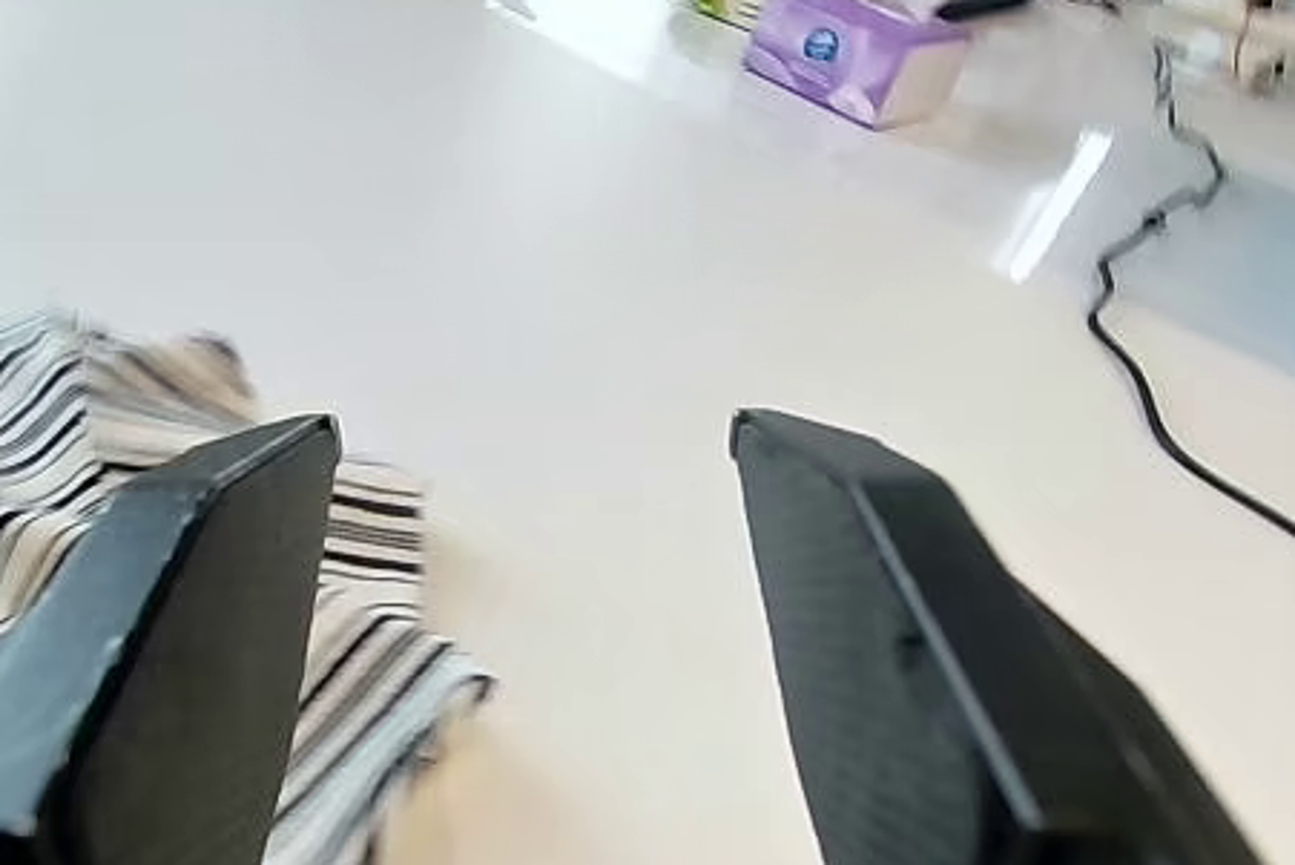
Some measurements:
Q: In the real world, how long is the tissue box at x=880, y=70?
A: It's 0.156 meters long.
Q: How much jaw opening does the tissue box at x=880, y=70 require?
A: 0.078 meters, roughly.
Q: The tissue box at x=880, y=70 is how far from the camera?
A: About 0.612 meters.
